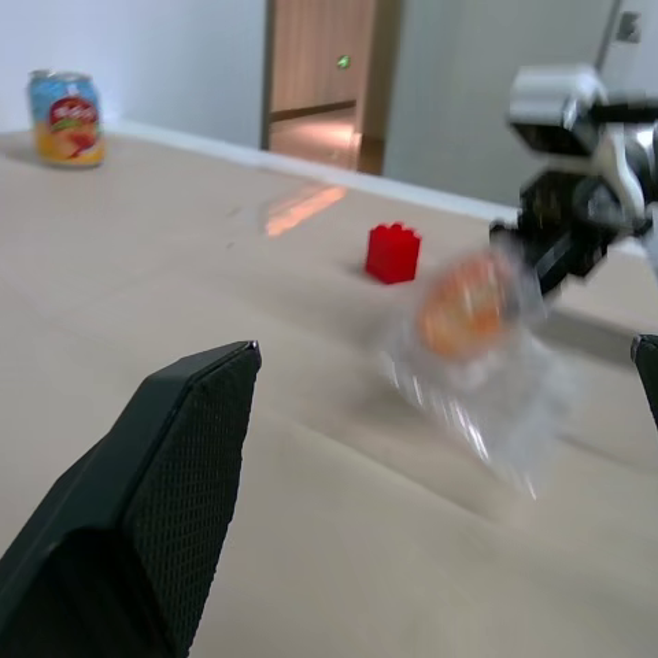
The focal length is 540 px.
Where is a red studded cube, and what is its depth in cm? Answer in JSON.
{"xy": [392, 252], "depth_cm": 41.9}
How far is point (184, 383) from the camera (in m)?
0.075
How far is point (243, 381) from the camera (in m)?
0.094
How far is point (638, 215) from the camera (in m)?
0.280
